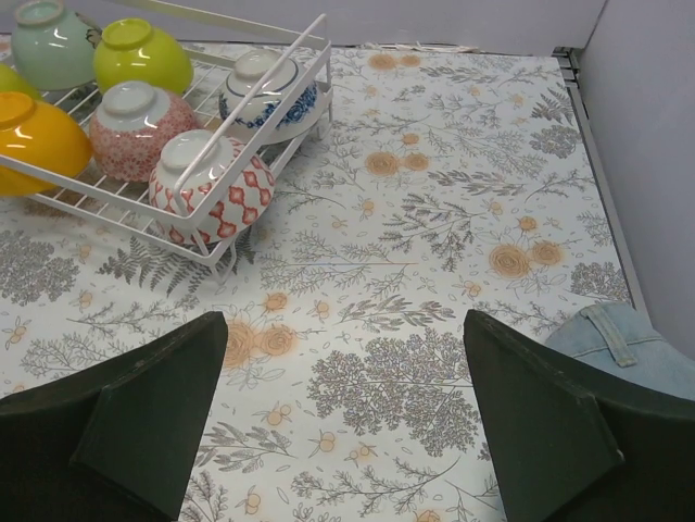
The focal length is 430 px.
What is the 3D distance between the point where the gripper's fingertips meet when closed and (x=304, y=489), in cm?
22.8

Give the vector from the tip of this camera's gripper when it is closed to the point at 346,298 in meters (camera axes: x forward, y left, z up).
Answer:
(0.255, 0.000, -0.012)

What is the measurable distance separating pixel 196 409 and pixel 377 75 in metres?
0.56

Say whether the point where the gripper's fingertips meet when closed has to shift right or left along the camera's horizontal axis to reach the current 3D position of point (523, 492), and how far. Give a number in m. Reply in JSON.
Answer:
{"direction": "right", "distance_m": 0.042}

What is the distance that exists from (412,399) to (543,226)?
0.774 ft

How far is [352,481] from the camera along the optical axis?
0.32m

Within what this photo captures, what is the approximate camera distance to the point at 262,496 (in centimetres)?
31.7

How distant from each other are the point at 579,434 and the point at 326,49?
0.44m

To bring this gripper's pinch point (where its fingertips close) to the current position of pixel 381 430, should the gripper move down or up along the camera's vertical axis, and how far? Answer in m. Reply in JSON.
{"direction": "down", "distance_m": 0.113}

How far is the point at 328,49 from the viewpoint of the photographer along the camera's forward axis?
43.9 cm

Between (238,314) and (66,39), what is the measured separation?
37.9cm

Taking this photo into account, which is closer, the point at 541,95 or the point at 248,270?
the point at 248,270

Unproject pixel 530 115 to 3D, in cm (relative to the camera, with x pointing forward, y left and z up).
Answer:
(54.3, -23.4, 19.2)

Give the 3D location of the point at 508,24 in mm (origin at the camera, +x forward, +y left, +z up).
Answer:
(614, -234, 351)

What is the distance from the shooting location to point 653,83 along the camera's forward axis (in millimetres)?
456

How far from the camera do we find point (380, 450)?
33.3 cm

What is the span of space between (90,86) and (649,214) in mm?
660

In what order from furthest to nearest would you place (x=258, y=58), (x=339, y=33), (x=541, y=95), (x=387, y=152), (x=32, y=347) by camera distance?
(x=339, y=33) > (x=541, y=95) > (x=387, y=152) > (x=258, y=58) > (x=32, y=347)

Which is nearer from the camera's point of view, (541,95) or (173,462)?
(173,462)

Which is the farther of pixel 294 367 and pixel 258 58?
pixel 258 58

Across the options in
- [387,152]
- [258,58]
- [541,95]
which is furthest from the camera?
[541,95]

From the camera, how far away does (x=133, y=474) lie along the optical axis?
0.09 meters

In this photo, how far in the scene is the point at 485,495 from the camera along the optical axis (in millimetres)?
316

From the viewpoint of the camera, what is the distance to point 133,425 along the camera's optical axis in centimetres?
8.6

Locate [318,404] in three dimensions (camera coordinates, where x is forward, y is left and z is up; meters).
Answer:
(0.352, 0.024, -0.114)

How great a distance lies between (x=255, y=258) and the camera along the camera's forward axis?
42.9 cm

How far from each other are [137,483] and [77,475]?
0.86 inches
